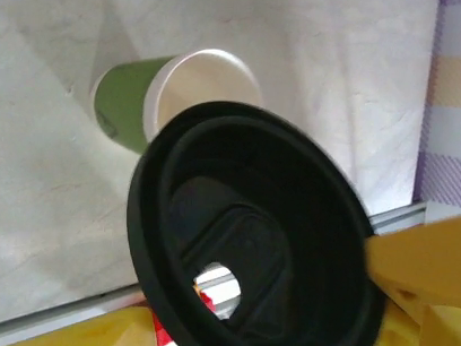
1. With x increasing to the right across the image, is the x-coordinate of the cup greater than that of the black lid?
No.
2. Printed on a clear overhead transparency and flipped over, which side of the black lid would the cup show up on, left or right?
Right.
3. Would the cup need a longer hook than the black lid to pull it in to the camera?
Yes.
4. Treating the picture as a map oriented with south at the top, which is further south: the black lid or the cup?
The cup.
